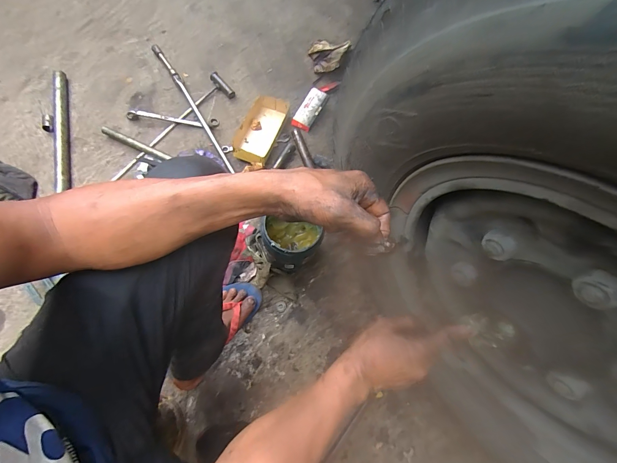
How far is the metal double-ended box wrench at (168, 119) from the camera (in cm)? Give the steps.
Edge pixels: (126, 114), (219, 124)
Real size across the line of sight ≈ 27.2 cm
Size in the image = √((219 - 126)² + (124 - 114)²) = 94 px
Focal length ≈ 300 px
Depth = focal length × real size / size in the image = 300 × 27.2 / 94 = 86.8 cm
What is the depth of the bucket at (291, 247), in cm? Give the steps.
Edge pixels: (259, 236), (323, 236)
Real size across the line of sight ≈ 15.1 cm
Size in the image = 323 - 259 = 64 px
Depth = focal length × real size / size in the image = 300 × 15.1 / 64 = 70.8 cm
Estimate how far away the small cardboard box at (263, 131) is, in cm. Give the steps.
Edge pixels: (277, 98), (246, 164)
Real size across the line of sight ≈ 21.3 cm
Size in the image = √((277 - 246)² + (164 - 98)²) = 73 px
Depth = focal length × real size / size in the image = 300 × 21.3 / 73 = 87.5 cm
